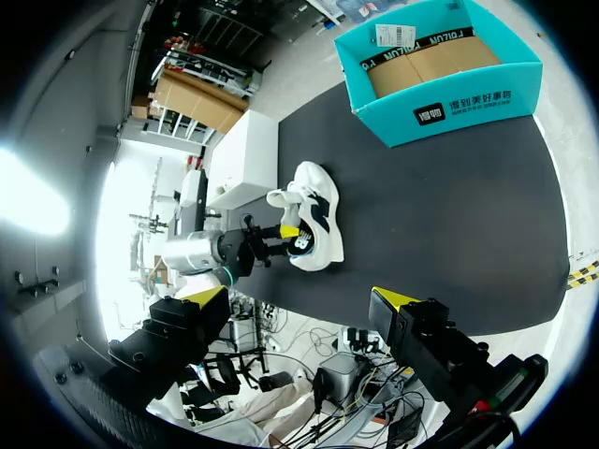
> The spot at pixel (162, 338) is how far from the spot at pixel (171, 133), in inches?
226.3 in.
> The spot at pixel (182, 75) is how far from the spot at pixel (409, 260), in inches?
146.2 in.
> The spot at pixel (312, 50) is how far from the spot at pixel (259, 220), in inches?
103.9 in.
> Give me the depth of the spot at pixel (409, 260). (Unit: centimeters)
34.8 cm.
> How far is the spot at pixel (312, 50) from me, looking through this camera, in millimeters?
1955 mm.
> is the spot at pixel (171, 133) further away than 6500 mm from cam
No.
